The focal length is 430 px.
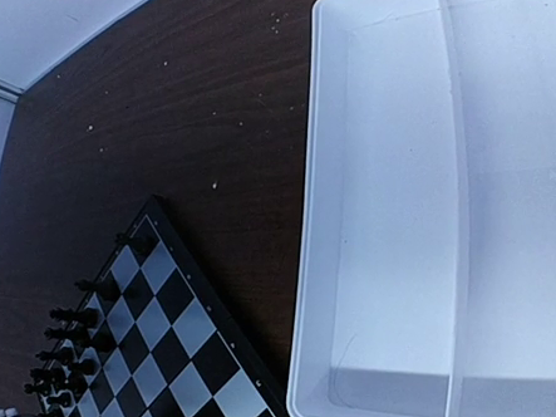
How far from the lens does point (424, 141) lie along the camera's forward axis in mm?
243

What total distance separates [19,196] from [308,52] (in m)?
0.518

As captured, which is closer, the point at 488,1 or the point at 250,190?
the point at 488,1

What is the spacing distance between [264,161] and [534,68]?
197 mm

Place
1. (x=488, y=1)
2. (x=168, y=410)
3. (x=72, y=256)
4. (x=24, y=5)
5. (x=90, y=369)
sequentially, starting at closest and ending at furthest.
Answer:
(x=488, y=1)
(x=168, y=410)
(x=90, y=369)
(x=72, y=256)
(x=24, y=5)

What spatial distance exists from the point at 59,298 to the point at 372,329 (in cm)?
36.8

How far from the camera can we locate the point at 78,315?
0.349 meters

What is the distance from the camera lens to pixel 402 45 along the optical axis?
268mm

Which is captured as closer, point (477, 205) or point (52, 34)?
point (477, 205)

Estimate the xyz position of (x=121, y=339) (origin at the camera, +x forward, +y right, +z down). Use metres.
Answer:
(0.330, -0.133, 0.109)

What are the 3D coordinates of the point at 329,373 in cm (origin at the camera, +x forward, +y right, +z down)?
(23.4, 3.0, 9.6)

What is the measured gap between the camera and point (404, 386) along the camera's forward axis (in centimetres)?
21.1

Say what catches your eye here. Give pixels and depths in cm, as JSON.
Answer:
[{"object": "white compartment tray", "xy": [390, 195], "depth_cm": 24.7}]

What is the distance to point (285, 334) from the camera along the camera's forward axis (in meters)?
0.265

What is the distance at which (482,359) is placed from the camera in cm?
19.2

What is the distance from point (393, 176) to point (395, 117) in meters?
0.039

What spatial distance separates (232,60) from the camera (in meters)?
0.366

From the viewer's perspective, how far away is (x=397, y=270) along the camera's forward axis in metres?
0.233
